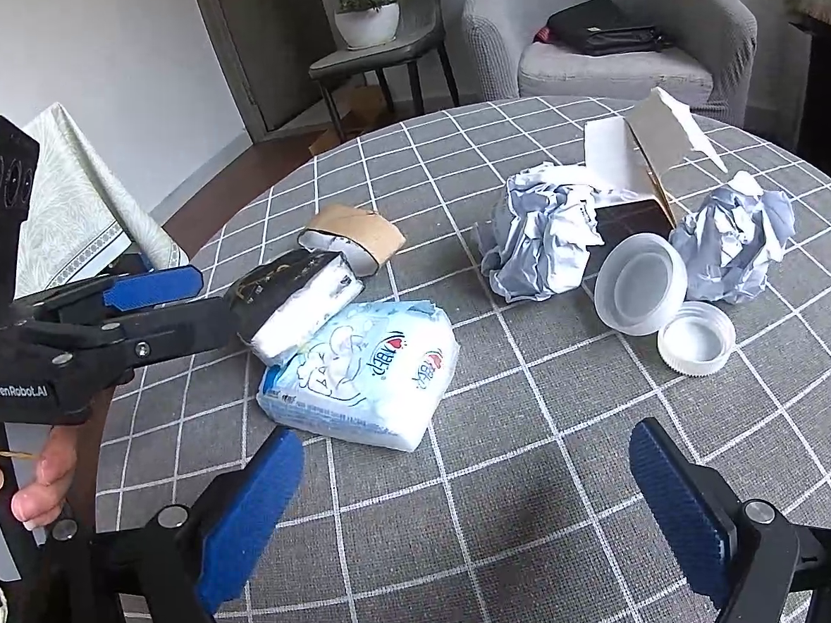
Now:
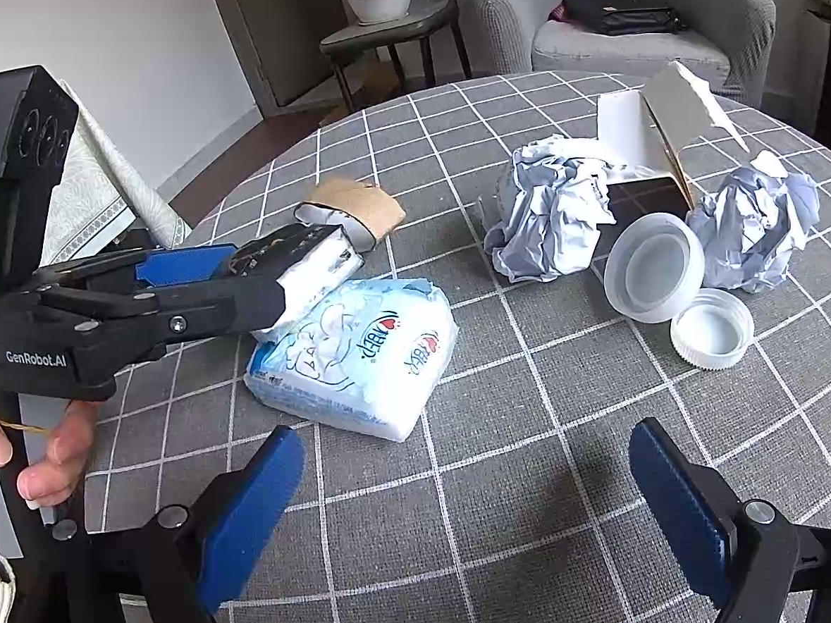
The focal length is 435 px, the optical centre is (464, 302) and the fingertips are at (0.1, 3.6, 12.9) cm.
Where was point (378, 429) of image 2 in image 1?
[389, 441]
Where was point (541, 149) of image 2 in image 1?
[533, 176]
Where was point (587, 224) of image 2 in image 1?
[577, 246]
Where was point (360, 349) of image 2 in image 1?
[370, 367]
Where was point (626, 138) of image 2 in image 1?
[612, 163]
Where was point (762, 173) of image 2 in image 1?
[739, 192]
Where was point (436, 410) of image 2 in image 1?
[442, 422]
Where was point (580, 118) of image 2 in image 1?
[568, 143]
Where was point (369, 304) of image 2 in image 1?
[376, 325]
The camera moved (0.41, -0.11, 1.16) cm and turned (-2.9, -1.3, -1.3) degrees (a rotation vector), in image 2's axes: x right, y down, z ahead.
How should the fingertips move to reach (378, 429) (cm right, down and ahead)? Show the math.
Match in image 1: (389, 441)
Lens distortion: small
With the camera's turn undone = (389, 441) rotated by (2.9, 1.3, 1.3) degrees = (397, 415)
Disparity in x = 397 − 378 = 19 px
Pixels from centre = 397 − 464 = -67 px
Depth = (focal length × move right − pixels from centre × move ahead) ÷ disparity = (435 × 0.41 − (-67) × 1.16) ÷ 19 = (178.35 − (-77.72)) ÷ 19 = 256.07 ÷ 19 = 13.5 cm
Right of the camera ≈ -2.8 cm
Down from the camera ≈ 4.1 cm
From the fingertips = (right, down, depth) − fingertips = (-2.8, 4.1, 13.5) − (0.1, 3.6, 12.9) = (-2.9, 0.5, 0.6) cm
Between the fingers? maybe
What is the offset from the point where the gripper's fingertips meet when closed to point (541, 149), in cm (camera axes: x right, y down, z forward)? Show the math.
Match in image 1: (533, 176)
Lens distortion: small
With the camera's turn undone = (533, 176) rotated by (2.9, 1.3, 1.3) degrees = (548, 153)
Disparity in x = 548 − 541 = 7 px, too small to triangulate
Estimated depth ≈ 16.0 cm
Right of the camera ≈ 3.0 cm
Down from the camera ≈ -6.0 cm
From the fingertips = (right, down, depth) − fingertips = (3.0, -6.0, 16.0) − (0.1, 3.6, 12.9) = (2.9, -9.6, 3.1) cm
Between the fingers? no
